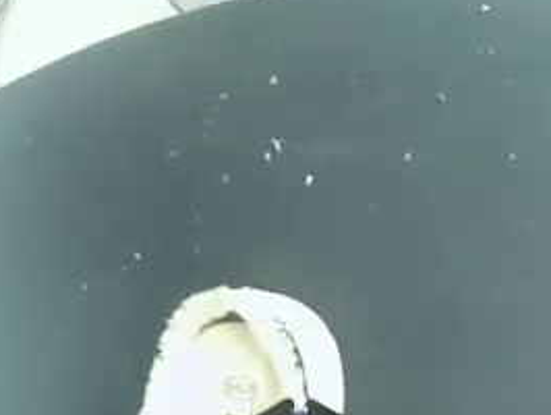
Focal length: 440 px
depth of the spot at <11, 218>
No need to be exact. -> Seen from the camera, the spot at <11, 218> lies at a depth of 10 in.
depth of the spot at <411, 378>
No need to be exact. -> Seen from the camera, the spot at <411, 378> lies at a depth of 7 in.
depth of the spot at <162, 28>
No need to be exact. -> Seen from the camera, the spot at <162, 28> lies at a depth of 10 in.
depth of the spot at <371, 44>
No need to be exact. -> Seen from the camera, the spot at <371, 44> lies at a depth of 8 in.
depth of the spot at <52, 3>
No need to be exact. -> Seen from the camera, the spot at <52, 3> lies at a depth of 53 in.
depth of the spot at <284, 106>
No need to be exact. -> Seen from the camera, the spot at <284, 106> lies at a depth of 9 in.
